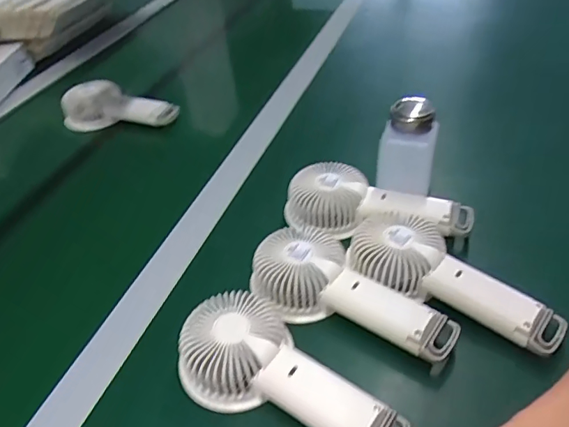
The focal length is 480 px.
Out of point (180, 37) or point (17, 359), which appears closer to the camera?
point (17, 359)

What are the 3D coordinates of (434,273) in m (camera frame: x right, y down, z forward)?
(0.124, 0.050, 0.397)

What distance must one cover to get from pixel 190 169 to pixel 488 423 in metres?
0.511

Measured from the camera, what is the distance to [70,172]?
0.731 metres

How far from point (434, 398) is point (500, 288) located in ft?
0.335

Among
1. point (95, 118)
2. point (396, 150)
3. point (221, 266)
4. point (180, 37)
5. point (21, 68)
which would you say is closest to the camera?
point (396, 150)

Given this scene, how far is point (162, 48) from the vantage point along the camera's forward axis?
139.9 centimetres

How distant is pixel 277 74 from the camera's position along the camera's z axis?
1.470 meters

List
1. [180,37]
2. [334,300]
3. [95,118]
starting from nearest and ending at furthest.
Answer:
[334,300], [95,118], [180,37]

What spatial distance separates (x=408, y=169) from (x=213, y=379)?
279mm

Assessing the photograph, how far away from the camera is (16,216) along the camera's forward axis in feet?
2.462

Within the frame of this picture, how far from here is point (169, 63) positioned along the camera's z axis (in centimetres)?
144.0

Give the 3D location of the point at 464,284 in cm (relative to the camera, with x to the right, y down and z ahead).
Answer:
(14.6, 5.7, 39.1)

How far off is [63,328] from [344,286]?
0.557m

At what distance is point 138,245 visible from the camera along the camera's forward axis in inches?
30.10

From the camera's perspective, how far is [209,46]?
144.5 centimetres

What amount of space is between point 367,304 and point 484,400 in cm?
10.8

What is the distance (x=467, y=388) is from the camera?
1.179 ft

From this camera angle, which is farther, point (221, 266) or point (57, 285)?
point (221, 266)

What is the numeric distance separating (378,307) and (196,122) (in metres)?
1.311

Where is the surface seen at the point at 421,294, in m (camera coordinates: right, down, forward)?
(0.116, 0.068, 0.408)

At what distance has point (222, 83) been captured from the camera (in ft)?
4.968

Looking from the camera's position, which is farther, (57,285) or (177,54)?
(177,54)
